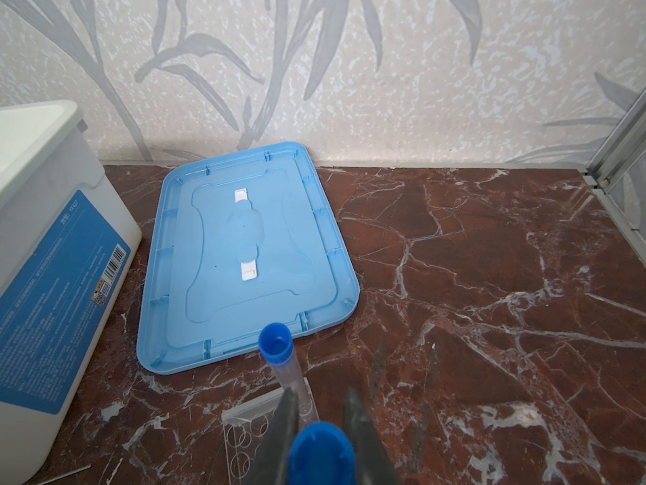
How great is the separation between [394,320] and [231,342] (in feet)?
0.581

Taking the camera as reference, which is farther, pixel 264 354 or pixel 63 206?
pixel 63 206

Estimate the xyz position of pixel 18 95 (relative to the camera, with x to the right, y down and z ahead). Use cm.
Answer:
(-55.2, -25.0, 48.2)

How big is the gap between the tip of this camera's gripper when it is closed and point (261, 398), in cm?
15.9

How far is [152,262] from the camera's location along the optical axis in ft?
1.151

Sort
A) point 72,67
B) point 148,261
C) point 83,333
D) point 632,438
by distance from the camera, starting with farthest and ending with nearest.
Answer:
1. point 72,67
2. point 148,261
3. point 83,333
4. point 632,438

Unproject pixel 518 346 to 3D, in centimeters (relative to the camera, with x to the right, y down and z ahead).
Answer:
(19.5, 9.7, 27.6)

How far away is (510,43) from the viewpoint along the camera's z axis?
1.186 ft

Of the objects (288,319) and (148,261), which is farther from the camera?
(148,261)

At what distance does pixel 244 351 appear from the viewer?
10.87 inches

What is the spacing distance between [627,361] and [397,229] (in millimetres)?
248

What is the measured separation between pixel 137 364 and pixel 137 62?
16.51 inches

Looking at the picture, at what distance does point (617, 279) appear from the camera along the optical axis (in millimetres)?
313

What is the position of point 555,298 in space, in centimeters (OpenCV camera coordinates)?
(25.4, 5.8, 30.5)

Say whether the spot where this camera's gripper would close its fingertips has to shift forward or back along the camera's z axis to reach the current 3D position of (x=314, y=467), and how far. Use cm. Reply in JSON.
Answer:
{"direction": "back", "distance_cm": 2.3}

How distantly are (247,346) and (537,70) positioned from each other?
0.501m

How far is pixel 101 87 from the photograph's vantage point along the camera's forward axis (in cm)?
45.7

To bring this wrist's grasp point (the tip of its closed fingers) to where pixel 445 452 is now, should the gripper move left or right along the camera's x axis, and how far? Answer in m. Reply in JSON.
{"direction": "right", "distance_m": 0.106}

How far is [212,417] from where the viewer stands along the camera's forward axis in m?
0.254

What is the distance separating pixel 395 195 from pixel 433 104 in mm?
145

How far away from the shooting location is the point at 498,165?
1.498 feet

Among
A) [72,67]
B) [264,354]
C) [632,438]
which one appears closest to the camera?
[264,354]

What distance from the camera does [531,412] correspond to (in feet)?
0.797

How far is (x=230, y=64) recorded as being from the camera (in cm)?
41.4

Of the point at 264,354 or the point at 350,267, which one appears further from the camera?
the point at 350,267

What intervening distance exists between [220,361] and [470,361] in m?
0.253

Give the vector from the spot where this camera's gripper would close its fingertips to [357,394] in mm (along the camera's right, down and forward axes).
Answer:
(36, 84, 165)
